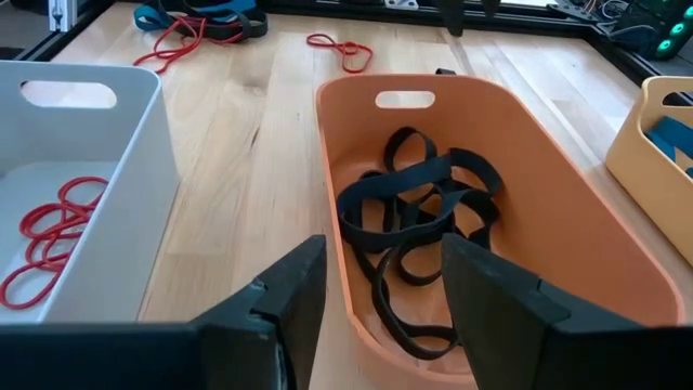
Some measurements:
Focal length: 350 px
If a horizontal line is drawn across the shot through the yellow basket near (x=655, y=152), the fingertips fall below it.
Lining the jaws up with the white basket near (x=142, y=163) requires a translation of 12 cm left and 0 cm up.
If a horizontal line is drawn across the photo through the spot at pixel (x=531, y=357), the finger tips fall above it.
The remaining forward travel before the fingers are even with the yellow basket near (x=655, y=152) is 17 cm.
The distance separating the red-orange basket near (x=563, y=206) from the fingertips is 16 cm.
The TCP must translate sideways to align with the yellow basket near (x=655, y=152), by 23 cm right.
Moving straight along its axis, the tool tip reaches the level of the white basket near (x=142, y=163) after 9 cm.
